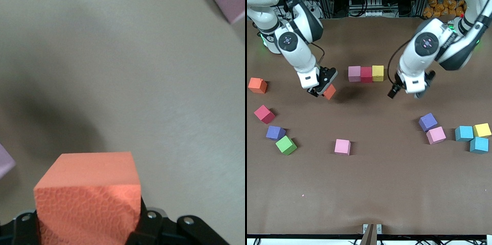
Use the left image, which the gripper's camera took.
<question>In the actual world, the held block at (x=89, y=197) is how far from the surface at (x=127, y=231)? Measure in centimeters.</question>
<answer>3.0 cm</answer>
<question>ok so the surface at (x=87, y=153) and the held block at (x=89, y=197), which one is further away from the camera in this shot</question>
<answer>The surface at (x=87, y=153)</answer>
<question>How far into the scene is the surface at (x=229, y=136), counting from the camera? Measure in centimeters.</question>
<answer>25.5 cm</answer>
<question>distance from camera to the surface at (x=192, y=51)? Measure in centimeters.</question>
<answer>25.5 cm</answer>
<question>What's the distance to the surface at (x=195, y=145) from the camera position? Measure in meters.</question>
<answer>0.256 m</answer>
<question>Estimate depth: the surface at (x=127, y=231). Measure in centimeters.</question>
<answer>11.0 cm</answer>
